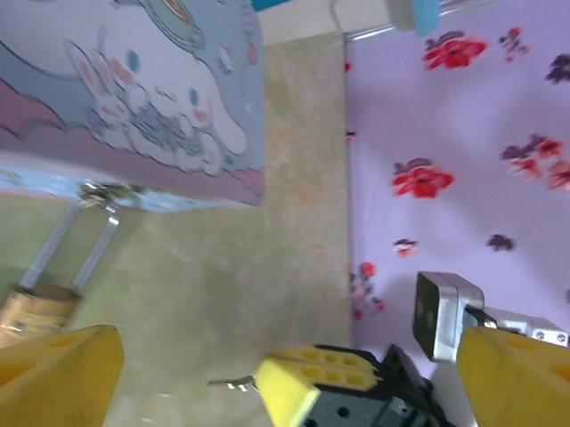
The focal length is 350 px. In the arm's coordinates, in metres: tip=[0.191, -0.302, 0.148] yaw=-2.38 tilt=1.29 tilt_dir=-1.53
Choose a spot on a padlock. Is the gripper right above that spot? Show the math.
Padlock: at (38, 310)
Spot straight below the gripper: (29, 316)
Offset right in the picture ~ 0.003 m
Offset up in the picture ~ 0.003 m
Picture right, in the arm's axes = (cos(yaw), sin(yaw)) = (cos(-2.38), sin(-2.38)) = (-0.724, -0.690)
Picture up, in the arm's axes = (-sin(yaw), cos(yaw)) = (0.690, -0.724)
Move = offset right * picture right + offset up * picture up = 0.003 * (-0.724, -0.690) + 0.003 * (0.690, -0.724) = (0.000, -0.004) m
Target = tip + move = (0.191, -0.302) + (0.000, -0.004) = (0.191, -0.306) m
Length of the move = sqrt(0.000**2 + (-0.004)**2) = 0.004 m
Lined up (within 0.02 m)? 0.004 < 0.02, so yes
